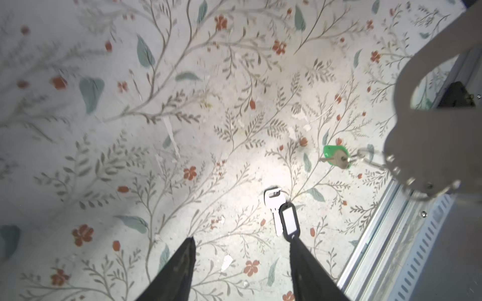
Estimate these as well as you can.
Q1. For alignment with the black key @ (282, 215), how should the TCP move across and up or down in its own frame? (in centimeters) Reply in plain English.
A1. The sideways and vertical offset from the gripper's axis to the black key @ (282, 215) is 5.1 cm right and 6.8 cm down.

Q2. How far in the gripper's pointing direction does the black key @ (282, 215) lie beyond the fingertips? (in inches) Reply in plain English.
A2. The gripper's remaining advance to be level with the black key @ (282, 215) is 3.4 in.

